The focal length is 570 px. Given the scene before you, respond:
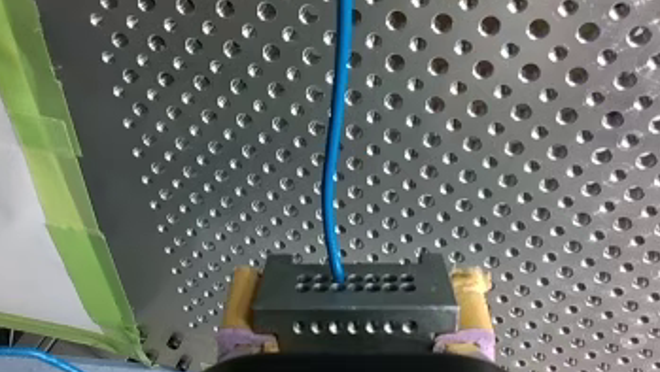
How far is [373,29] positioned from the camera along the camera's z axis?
25.8 centimetres

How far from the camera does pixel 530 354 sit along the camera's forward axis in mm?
368

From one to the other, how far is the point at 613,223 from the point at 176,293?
29.4 centimetres

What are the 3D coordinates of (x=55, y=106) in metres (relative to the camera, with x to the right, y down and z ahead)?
(-0.156, -0.045, 0.333)

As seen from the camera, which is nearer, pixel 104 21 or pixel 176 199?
pixel 104 21

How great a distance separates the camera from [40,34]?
30.5 centimetres

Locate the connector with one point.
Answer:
(354,308)

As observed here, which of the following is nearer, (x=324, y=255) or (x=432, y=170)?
(x=432, y=170)

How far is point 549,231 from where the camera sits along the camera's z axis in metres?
0.304

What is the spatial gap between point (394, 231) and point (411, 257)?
2.3 cm

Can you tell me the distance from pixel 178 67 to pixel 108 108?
5.6cm

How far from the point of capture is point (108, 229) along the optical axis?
1.284 feet

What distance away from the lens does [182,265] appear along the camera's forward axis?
0.397m

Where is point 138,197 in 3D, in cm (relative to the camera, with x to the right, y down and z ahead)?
(-12.0, 0.7, 36.4)

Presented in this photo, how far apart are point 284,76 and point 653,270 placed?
0.732ft

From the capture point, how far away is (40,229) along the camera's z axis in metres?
0.409

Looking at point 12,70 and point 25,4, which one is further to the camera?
point 12,70

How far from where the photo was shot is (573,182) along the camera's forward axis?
28.1cm
